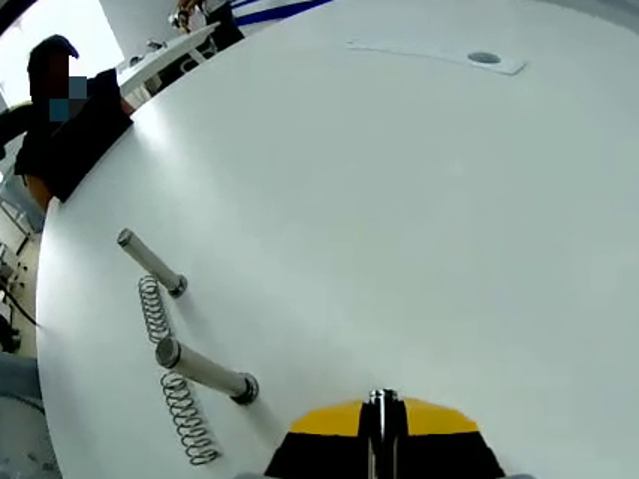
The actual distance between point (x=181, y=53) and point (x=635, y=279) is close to 233.1 cm.
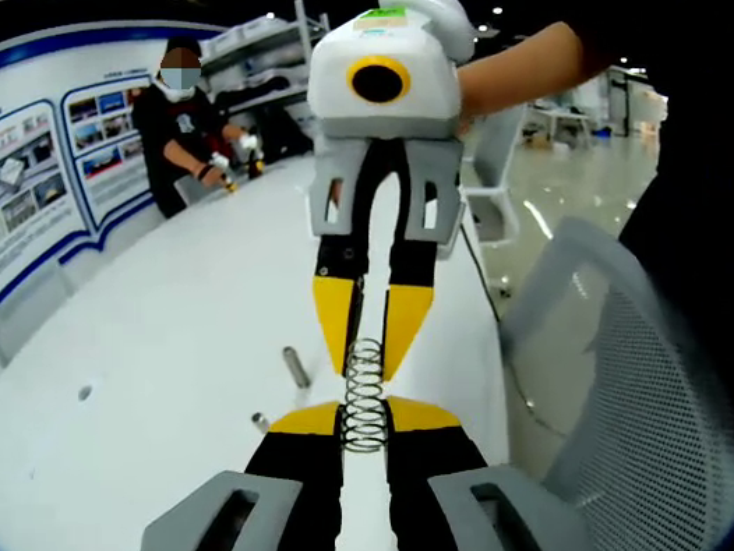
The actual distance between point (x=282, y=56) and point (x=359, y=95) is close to 362.8 cm.
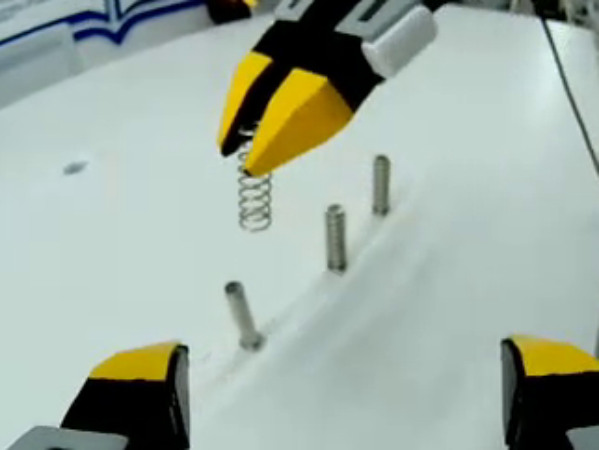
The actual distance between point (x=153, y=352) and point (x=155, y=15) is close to 252.2 cm.
